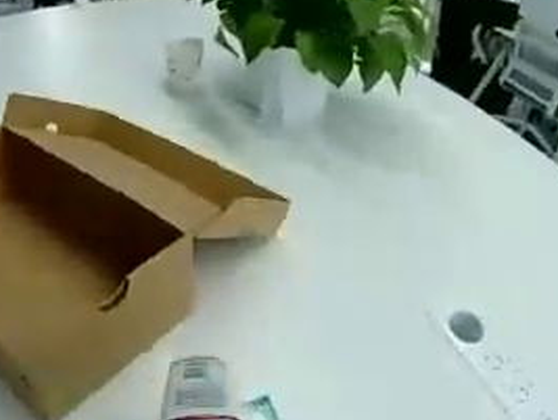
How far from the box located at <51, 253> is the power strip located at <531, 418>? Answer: 487 millimeters
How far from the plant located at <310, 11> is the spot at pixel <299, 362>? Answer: 458 millimeters
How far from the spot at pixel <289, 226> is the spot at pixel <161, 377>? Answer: 228 millimeters
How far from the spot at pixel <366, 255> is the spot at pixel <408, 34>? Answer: 324 millimeters
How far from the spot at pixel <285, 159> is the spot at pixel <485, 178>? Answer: 345 millimeters
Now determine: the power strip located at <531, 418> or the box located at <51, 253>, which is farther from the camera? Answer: The box
